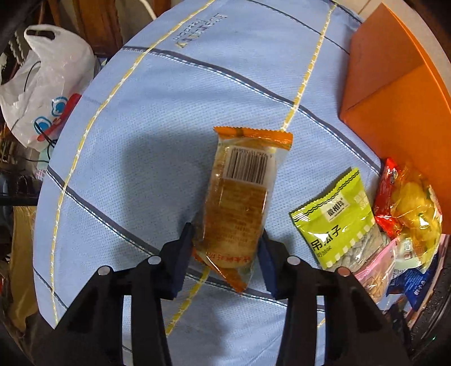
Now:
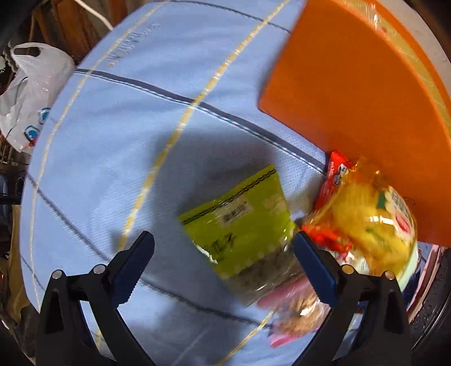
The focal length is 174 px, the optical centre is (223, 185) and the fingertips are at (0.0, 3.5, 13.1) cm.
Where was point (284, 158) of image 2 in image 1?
[358, 162]
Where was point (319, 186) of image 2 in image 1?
[377, 186]
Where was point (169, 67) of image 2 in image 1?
[251, 62]
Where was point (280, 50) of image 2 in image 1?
[342, 66]
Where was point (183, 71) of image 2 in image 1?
[266, 69]
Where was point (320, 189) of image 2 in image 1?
[378, 188]
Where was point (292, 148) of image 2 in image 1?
[362, 154]
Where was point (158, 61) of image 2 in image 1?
[235, 52]
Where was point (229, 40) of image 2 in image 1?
[299, 48]
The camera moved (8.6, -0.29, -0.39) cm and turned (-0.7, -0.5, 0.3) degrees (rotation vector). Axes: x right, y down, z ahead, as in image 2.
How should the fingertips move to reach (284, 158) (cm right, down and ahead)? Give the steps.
Same point in image 1: (358, 162)
Lens distortion: too large to triangulate
Depth by eye ≈ 13.8 cm
Right of the camera ≈ 5.1 cm
Down from the camera ≈ -2.2 cm
From the fingertips = (right, down, depth) − fingertips = (5.1, -2.2, 13.8) − (0.0, 3.5, 13.1) = (5.1, -5.7, 0.7) cm
If I closed now, would that point be between the fingertips? no
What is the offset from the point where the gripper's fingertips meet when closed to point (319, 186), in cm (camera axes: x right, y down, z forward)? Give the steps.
Same point in image 1: (377, 186)
Lens distortion: too large to triangulate
Depth by eye ≈ 13.9 cm
Right of the camera ≈ 8.6 cm
Down from the camera ≈ 0.1 cm
From the fingertips = (right, down, depth) − fingertips = (8.6, 0.1, 13.9) − (0.0, 3.5, 13.1) = (8.6, -3.4, 0.8) cm
If I closed now, would that point be between the fingertips? no
